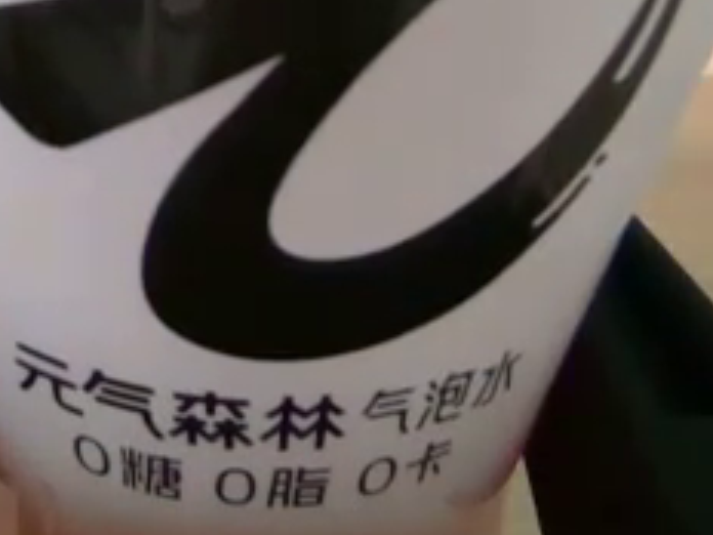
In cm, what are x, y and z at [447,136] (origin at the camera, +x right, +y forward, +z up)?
(0.5, 6.3, 0.8)

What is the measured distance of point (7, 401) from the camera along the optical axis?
0.081 meters

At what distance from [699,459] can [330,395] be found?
0.092 ft

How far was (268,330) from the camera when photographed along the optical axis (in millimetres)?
70

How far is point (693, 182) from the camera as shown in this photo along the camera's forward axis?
1.637 ft

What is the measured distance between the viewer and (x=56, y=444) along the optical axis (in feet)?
0.267

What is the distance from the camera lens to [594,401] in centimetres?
9.3

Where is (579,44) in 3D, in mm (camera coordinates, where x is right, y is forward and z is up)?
(13, 62, 13)

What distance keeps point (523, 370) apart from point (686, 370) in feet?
0.054

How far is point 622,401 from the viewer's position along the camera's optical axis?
0.288 feet

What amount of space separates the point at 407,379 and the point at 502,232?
0.014m

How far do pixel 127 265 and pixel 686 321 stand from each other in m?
0.053

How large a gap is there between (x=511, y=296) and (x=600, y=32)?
2.2 centimetres

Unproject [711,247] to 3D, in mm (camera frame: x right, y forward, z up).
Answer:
(141, 449, 10)

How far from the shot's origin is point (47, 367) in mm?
75

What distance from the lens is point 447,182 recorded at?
0.065 metres

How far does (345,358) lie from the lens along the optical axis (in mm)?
74

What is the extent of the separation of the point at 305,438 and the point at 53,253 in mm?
25
